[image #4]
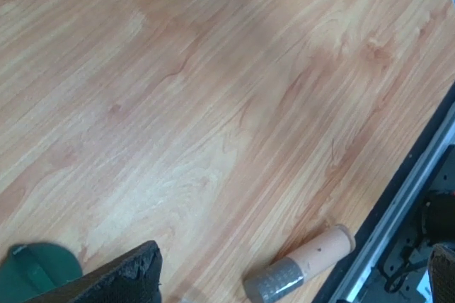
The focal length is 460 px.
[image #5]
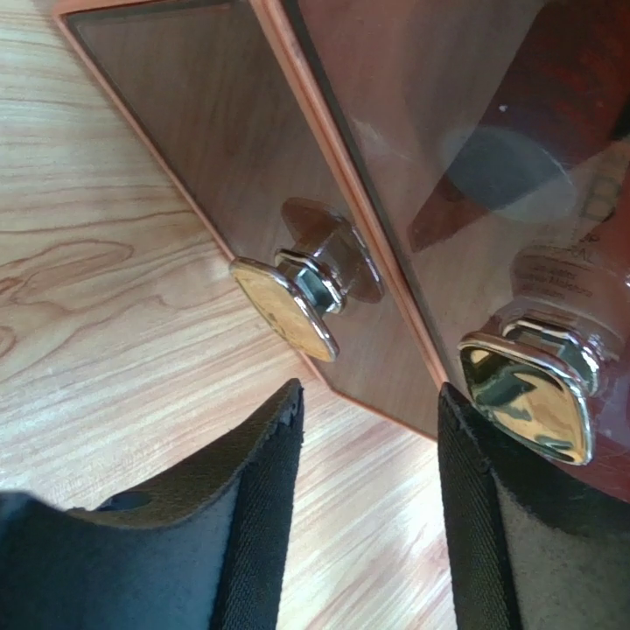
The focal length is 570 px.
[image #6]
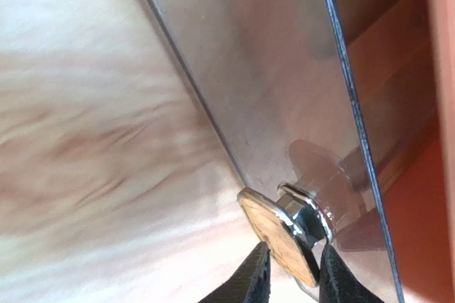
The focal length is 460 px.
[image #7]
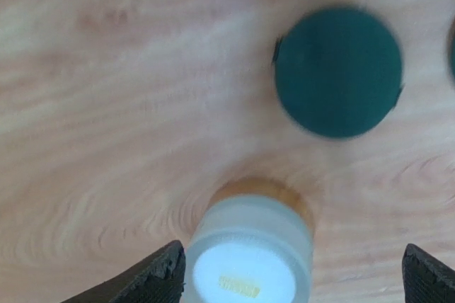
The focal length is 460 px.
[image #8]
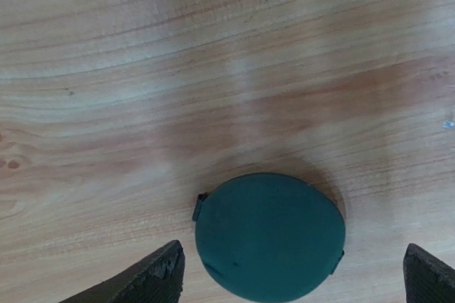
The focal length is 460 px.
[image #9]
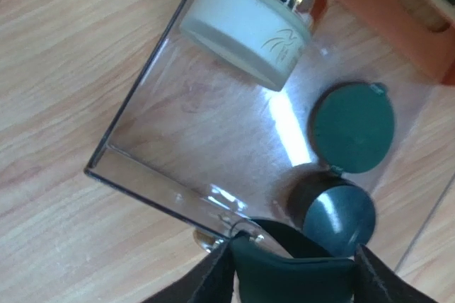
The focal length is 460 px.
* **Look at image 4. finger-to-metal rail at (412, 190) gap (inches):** 16
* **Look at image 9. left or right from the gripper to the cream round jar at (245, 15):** left
